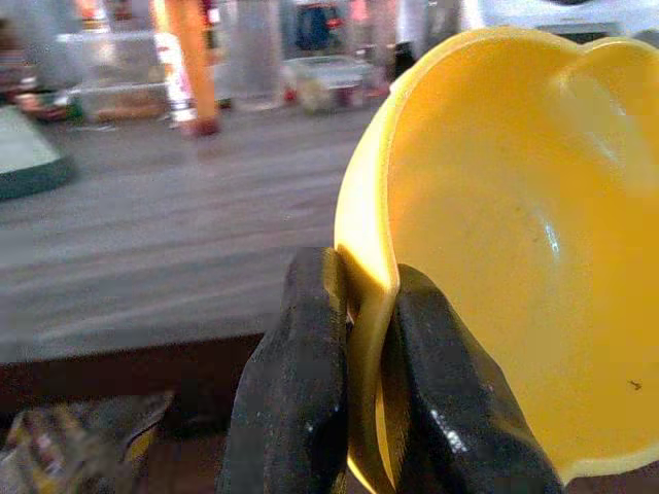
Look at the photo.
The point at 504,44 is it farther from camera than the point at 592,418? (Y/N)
N.
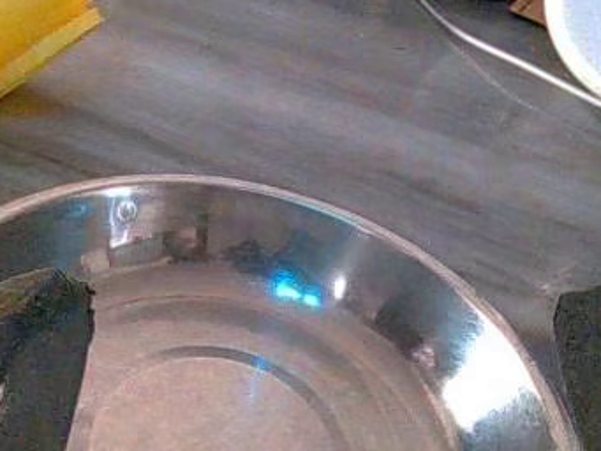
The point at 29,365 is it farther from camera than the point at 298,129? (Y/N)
N.
